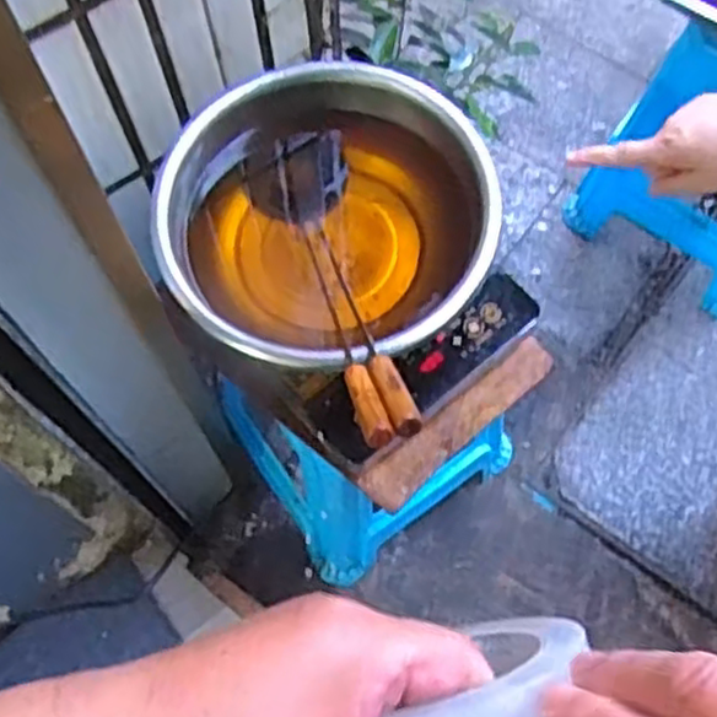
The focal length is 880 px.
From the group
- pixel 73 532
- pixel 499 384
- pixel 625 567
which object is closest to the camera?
pixel 499 384

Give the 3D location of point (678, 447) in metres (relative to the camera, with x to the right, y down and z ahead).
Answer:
(0.535, 0.149, 1.470)

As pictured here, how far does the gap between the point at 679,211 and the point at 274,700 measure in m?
1.415

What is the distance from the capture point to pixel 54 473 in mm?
1030

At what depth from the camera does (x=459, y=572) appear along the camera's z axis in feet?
4.609

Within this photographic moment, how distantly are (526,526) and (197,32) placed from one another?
89.6 cm

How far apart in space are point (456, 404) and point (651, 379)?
25.45 inches

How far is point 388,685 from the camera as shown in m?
0.258

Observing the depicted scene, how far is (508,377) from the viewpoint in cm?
103.4

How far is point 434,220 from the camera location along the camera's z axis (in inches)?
38.66

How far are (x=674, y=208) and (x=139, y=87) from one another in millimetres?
943

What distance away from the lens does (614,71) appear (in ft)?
5.969

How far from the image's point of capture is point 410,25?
1.275 m

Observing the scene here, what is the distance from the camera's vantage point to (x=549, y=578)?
139.4 centimetres

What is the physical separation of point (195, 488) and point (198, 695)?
0.981 m

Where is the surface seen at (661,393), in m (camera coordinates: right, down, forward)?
(0.521, 0.060, 1.516)

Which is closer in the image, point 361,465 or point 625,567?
point 361,465

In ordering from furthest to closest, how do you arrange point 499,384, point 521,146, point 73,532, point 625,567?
point 521,146 > point 625,567 > point 73,532 > point 499,384

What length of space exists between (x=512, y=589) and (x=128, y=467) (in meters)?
0.665

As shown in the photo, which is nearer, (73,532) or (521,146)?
(73,532)

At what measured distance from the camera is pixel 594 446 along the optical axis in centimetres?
147.7

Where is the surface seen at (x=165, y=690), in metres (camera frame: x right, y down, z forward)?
(-0.054, 0.093, 0.246)
